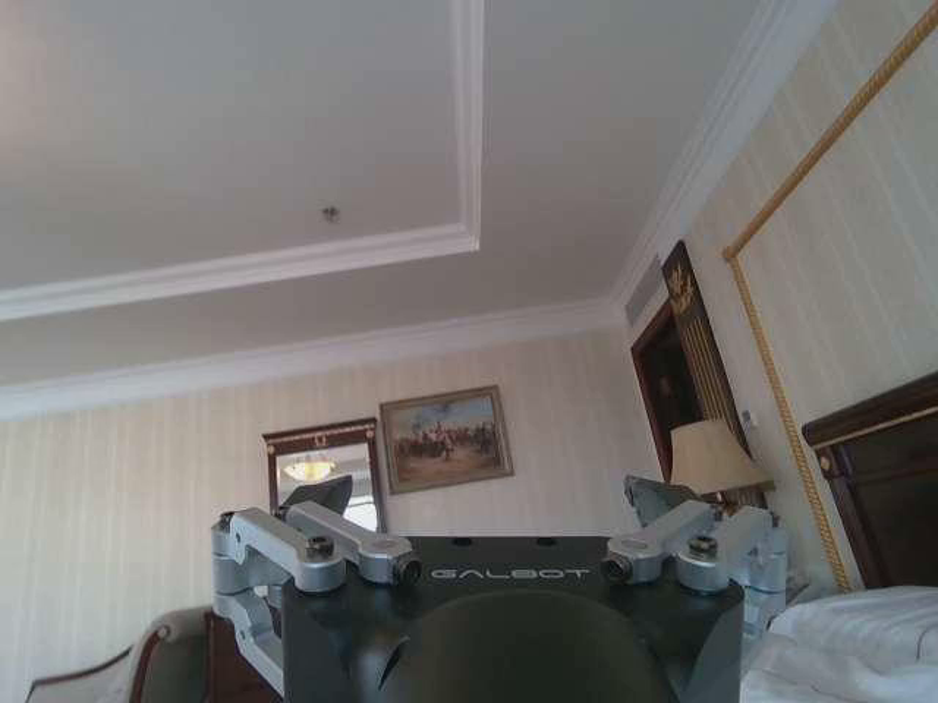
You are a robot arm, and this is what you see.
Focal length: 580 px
I'd like to know the width of the framed painting located at x=447, y=438. Measure in feet. Number only. Answer: 2.5
Range to the headboard? Measure in feet. Number only. Answer: 5.5
Who's closer to the camera, the framed painting located at x=447, y=438 or the lamp located at x=711, y=462? Answer: lamp
